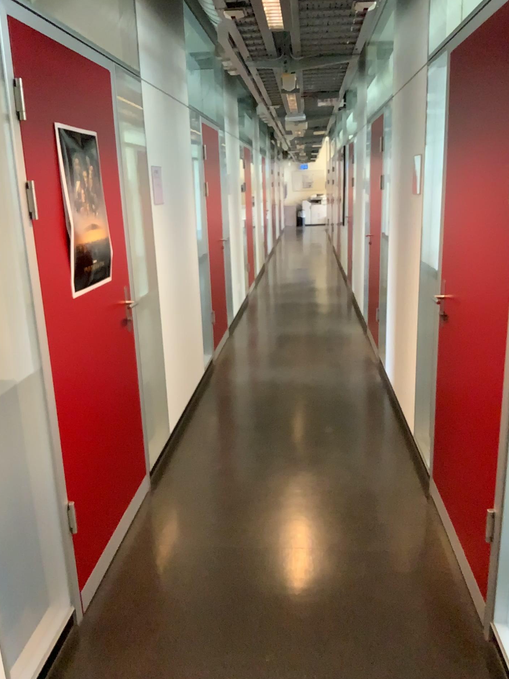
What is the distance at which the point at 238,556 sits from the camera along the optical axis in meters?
2.54

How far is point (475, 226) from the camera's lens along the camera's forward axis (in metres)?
2.07

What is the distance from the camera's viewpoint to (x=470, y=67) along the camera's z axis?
200 cm

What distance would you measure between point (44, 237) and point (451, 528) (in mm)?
1888

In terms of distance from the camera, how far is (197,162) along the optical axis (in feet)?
15.3

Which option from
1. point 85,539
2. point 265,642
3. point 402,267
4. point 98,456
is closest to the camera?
point 265,642

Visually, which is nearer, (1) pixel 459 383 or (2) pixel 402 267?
(1) pixel 459 383

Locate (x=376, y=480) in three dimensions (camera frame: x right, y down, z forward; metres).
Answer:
(0.66, 0.76, 3.13)

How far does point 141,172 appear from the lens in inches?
127

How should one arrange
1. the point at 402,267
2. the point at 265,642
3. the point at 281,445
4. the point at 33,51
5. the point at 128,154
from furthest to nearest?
the point at 402,267 → the point at 281,445 → the point at 128,154 → the point at 265,642 → the point at 33,51

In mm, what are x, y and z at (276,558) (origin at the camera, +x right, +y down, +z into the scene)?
(94, 948, 2510)

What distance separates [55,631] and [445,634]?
1384 mm

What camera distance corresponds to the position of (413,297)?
136 inches

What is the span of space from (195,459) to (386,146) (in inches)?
104

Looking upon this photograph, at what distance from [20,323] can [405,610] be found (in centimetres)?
174

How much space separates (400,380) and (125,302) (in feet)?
6.63

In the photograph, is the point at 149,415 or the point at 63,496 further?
the point at 149,415

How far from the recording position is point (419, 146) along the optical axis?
3.27 meters

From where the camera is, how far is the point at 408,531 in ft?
8.76

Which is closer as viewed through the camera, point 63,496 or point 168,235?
point 63,496

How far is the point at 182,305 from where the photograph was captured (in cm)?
413

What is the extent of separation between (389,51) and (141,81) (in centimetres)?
180

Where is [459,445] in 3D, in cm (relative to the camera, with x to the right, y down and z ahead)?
(81, 42, 228)
